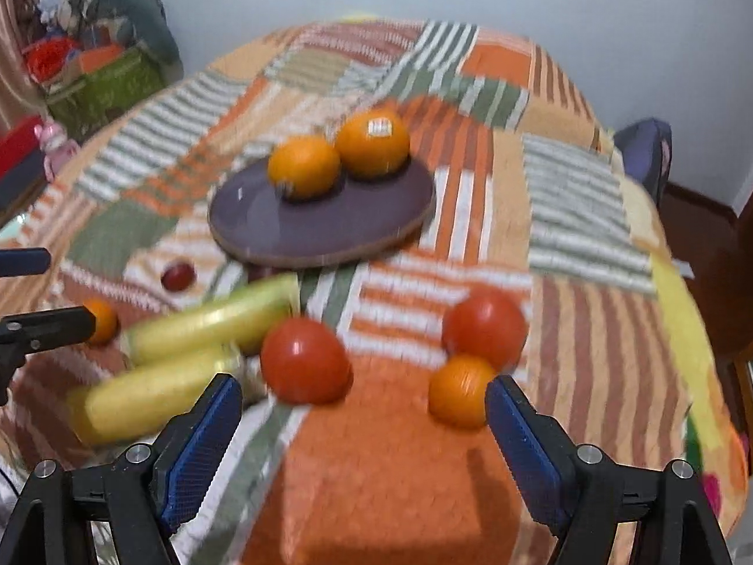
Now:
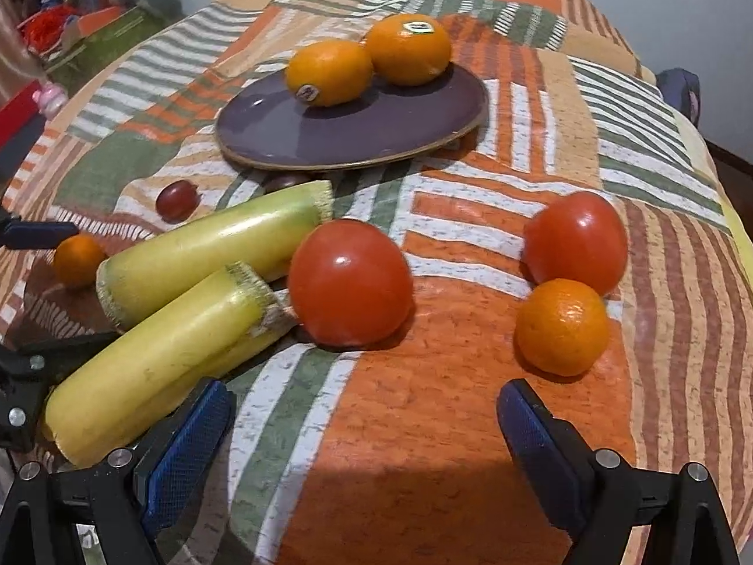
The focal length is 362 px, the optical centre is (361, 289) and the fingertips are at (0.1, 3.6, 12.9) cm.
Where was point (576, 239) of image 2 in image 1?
[477, 328]
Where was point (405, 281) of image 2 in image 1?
[344, 363]
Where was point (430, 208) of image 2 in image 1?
[374, 296]
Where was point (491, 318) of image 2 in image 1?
[411, 383]
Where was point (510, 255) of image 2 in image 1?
[433, 335]
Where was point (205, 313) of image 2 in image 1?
[201, 372]
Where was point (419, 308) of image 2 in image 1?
[357, 376]
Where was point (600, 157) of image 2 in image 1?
[530, 242]
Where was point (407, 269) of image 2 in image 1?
[346, 354]
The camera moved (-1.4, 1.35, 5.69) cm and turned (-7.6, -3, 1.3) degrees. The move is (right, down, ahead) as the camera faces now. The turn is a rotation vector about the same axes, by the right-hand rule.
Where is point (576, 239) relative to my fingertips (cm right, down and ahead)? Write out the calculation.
Same point in image 1: (477, 328)
Lens distortion: too large to triangulate
Estimated depth ~ 12.2 cm
Right of the camera ~ 8.4 cm
Down from the camera ~ -1.9 cm
Offset = (right, down, depth) - fingertips = (8.4, -1.9, 12.2) - (0.1, 3.6, 12.9) = (8.3, -5.5, -0.7) cm
Would the fingertips close on that exact spot? no
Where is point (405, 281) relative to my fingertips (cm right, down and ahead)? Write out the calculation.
Same point in image 1: (344, 363)
Lens distortion: small
Corrected for the turn = (344, 363) rotated by (7.6, 3, -1.3) degrees = (364, 314)
Parallax in x = 364 - 405 = -41 px
Pixels from centre = 364 - 361 = 3 px
Depth = (focal length * move right - pixels from centre * move ahead) / parallax = (362 * (-1.4) - 3 * 5.69) / (-41) = (-506.8 - 17.07) / (-41) = -523.87 / (-41) = 12.8 cm
Right of the camera = (x - centre x) * depth / focal length = (405 - 361) * 12.8 / 362 = 1.6 cm
Down from the camera = (y - centre y) * depth / focal length = (281 - 289) * 12.8 / 362 = -0.3 cm
Offset = (right, down, depth) - fingertips = (1.6, -0.3, 12.8) - (0.1, 3.6, 12.9) = (1.5, -3.9, -0.1) cm
Would the fingertips close on that exact spot? no
